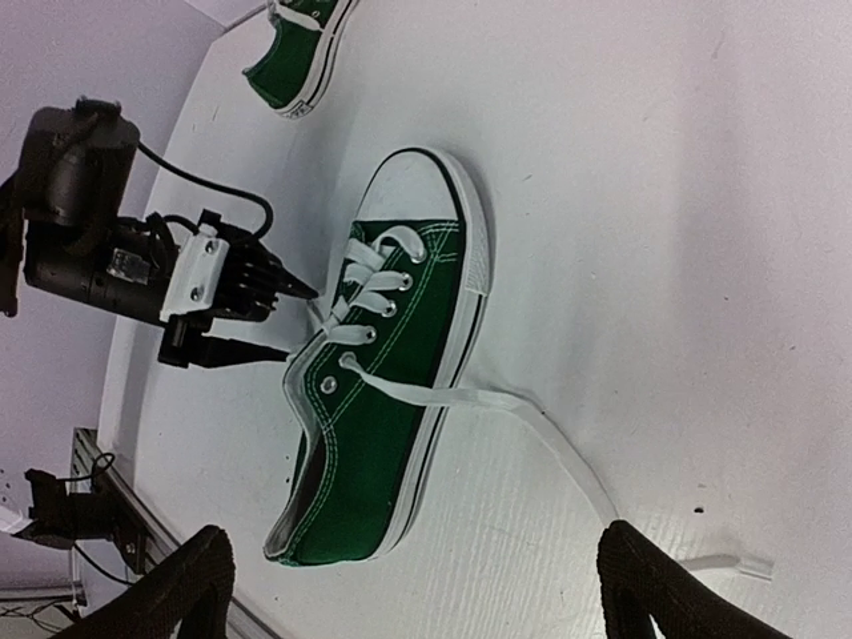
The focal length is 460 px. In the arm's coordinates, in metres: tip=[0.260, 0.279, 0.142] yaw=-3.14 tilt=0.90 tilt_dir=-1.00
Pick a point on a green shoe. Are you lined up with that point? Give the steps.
Green shoe: at (416, 278)
Where the gripper would land if it went straight down: (583, 482)
Error right in the image ≈ -0.076 m
Error up in the image ≈ 0.111 m
Image right, in the arm's axes = (cos(yaw), sin(yaw)) = (cos(-3.14), sin(-3.14)) = (-1.000, -0.002)
Image up, in the arm's axes = (-sin(yaw), cos(yaw)) = (0.002, -1.000)
Move = error right * image right + error up * image up = -0.076 * (-1.000, -0.002) + 0.111 * (0.002, -1.000) = (0.076, -0.111) m
Target = tip + move = (0.260, 0.279) + (0.076, -0.111) = (0.336, 0.168) m
Length of the move = sqrt(0.076^2 + (-0.111)^2) = 0.135 m
Lined up (within 0.02 m)? 0.135 >= 0.02, so no
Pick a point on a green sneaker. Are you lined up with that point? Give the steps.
Green sneaker: at (290, 76)
Where the gripper would land if it went straight down: (583, 482)
Error right in the image ≈ -0.208 m
Error up in the image ≈ 0.339 m
Image right, in the arm's axes = (cos(yaw), sin(yaw)) = (cos(-3.14), sin(-3.14)) = (-1.000, -0.002)
Image up, in the arm's axes = (-sin(yaw), cos(yaw)) = (0.002, -1.000)
Move = error right * image right + error up * image up = -0.208 * (-1.000, -0.002) + 0.339 * (0.002, -1.000) = (0.209, -0.339) m
Target = tip + move = (0.260, 0.279) + (0.209, -0.339) = (0.469, -0.060) m
Length of the move = sqrt(0.209^2 + (-0.339)^2) = 0.398 m
Lined up (within 0.02 m)? 0.398 >= 0.02, so no
